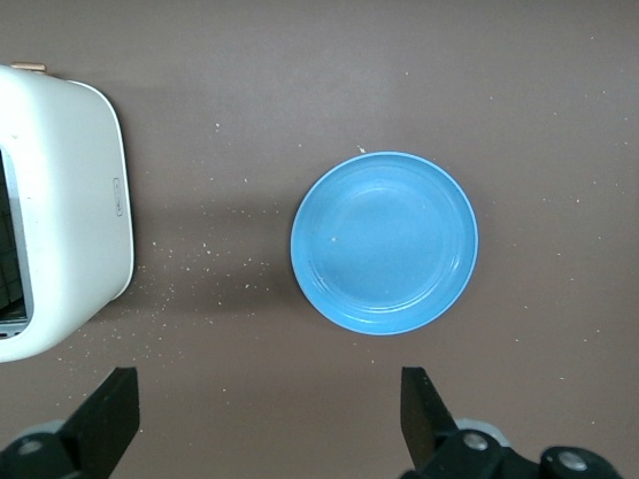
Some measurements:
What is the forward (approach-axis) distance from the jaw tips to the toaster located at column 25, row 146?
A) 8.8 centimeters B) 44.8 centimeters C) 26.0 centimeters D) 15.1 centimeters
D)
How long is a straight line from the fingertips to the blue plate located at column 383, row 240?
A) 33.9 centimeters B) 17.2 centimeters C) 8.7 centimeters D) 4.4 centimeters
A)
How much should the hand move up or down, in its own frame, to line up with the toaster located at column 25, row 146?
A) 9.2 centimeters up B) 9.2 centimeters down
A)
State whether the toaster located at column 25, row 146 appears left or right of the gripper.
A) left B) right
A)
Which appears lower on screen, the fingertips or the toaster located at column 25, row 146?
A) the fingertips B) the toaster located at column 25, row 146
A)
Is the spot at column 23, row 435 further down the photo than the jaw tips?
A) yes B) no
A)
